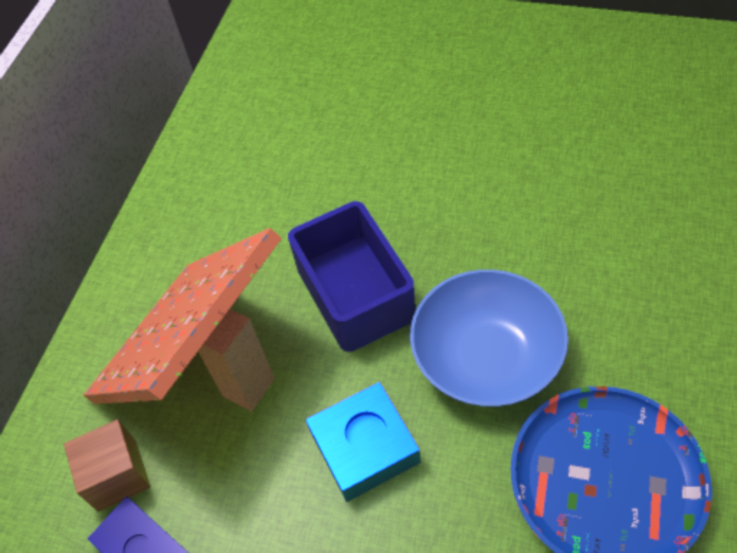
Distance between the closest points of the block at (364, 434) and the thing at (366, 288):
58mm
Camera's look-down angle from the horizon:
56°
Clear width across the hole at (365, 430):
38mm
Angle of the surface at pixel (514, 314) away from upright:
52°
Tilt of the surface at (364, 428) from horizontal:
0°
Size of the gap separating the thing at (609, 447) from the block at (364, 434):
81mm
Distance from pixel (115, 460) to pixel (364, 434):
223mm
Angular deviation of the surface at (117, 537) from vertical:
89°
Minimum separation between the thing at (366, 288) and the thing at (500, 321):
9mm
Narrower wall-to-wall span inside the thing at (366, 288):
74mm
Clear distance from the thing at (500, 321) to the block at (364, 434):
39mm
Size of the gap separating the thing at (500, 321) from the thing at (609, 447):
14mm
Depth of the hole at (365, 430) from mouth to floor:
8mm
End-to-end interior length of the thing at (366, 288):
113mm
